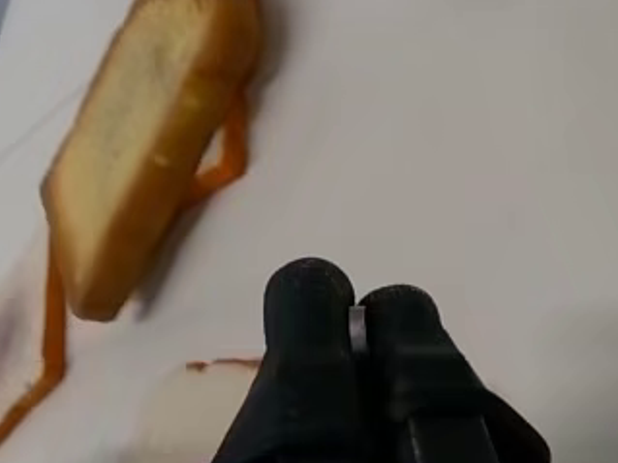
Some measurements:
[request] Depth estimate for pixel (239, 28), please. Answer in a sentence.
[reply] The estimated depth of pixel (239, 28) from the camera is 27.7 centimeters.
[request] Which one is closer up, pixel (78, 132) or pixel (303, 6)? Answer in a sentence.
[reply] Of pixel (78, 132) and pixel (303, 6), the shallower in depth is pixel (303, 6).
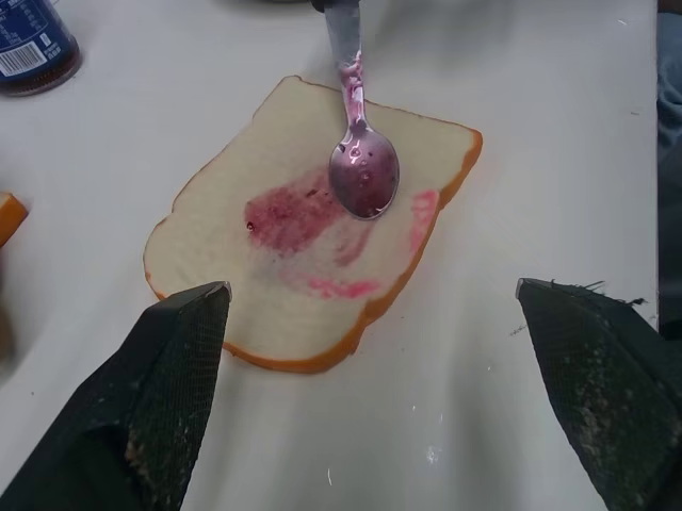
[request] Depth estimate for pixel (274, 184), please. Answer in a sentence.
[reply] The estimated depth of pixel (274, 184) from the camera is 17.7 centimeters.
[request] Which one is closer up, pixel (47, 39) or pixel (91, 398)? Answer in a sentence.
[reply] Of pixel (47, 39) and pixel (91, 398), the shallower in depth is pixel (91, 398).
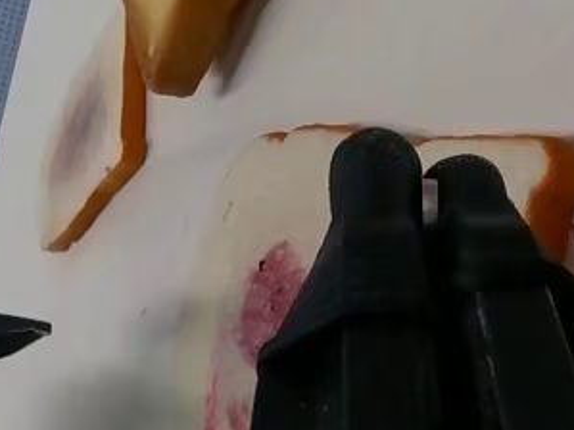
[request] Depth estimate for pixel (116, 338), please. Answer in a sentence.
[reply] The estimated depth of pixel (116, 338) from the camera is 33.2 centimeters.
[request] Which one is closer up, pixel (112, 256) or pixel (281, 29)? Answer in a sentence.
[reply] Of pixel (112, 256) and pixel (281, 29), the shallower in depth is pixel (281, 29).
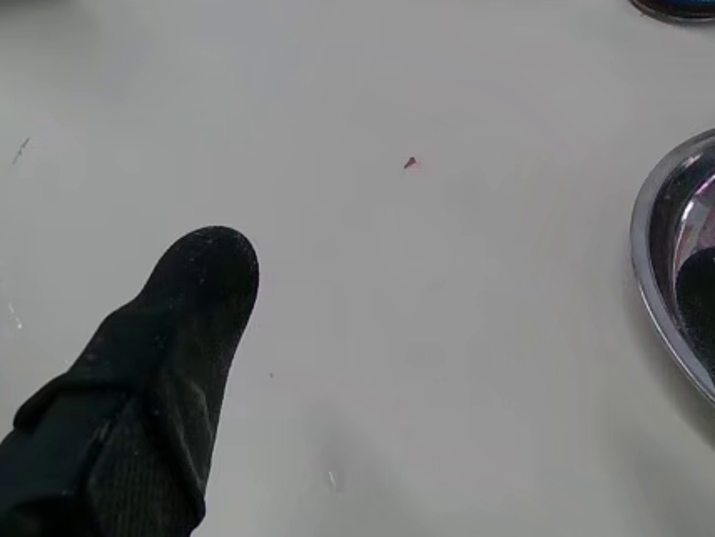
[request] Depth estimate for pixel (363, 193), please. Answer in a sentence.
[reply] The estimated depth of pixel (363, 193) from the camera is 23.4 centimeters.
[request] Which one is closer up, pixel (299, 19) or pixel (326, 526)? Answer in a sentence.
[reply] Of pixel (299, 19) and pixel (326, 526), the shallower in depth is pixel (326, 526).
